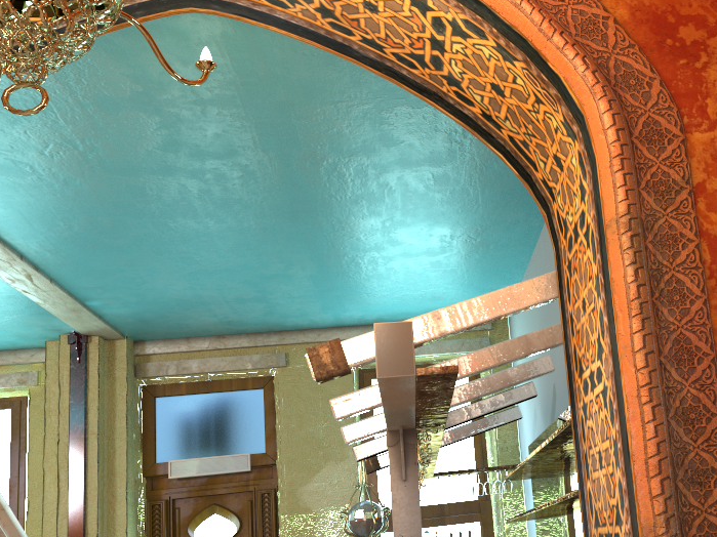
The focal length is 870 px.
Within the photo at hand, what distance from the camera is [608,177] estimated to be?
3.26 meters

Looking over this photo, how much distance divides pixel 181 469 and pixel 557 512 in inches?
196

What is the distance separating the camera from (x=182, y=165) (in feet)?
22.2

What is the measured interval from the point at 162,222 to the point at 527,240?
324cm

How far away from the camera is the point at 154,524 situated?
1077cm

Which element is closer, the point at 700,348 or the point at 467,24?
the point at 700,348

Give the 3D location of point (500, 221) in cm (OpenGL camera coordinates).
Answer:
(126, 44, -800)

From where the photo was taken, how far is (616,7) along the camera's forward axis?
11.6 feet

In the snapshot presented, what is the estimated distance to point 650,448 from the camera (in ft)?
9.48

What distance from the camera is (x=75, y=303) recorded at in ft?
31.5

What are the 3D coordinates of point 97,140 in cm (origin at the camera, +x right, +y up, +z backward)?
(-165, 81, -641)

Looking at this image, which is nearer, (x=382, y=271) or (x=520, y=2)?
(x=520, y=2)

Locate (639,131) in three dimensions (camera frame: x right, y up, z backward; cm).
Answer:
(108, 55, -335)

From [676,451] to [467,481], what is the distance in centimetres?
795

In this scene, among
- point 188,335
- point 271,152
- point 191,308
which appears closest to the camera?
point 271,152

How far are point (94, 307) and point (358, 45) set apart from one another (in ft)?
20.0

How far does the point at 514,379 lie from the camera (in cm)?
673

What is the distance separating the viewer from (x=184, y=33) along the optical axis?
524 cm

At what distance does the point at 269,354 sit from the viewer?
36.5 ft

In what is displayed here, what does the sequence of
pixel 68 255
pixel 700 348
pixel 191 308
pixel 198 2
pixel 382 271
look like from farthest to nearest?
1. pixel 191 308
2. pixel 382 271
3. pixel 68 255
4. pixel 198 2
5. pixel 700 348

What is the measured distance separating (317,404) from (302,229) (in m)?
3.55

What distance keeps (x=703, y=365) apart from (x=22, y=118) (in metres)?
4.65

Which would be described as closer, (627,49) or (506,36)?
(627,49)
